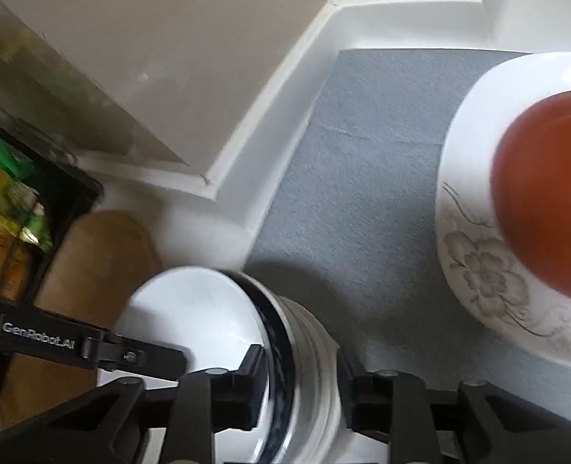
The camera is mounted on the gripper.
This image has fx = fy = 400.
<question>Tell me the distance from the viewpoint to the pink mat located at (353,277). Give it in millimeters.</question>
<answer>I can't answer that: there isn't a pink mat in the photo.</answer>
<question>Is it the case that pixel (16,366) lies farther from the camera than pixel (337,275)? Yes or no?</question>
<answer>Yes</answer>
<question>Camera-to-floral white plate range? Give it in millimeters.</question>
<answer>185 mm</answer>
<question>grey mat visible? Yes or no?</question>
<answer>Yes</answer>
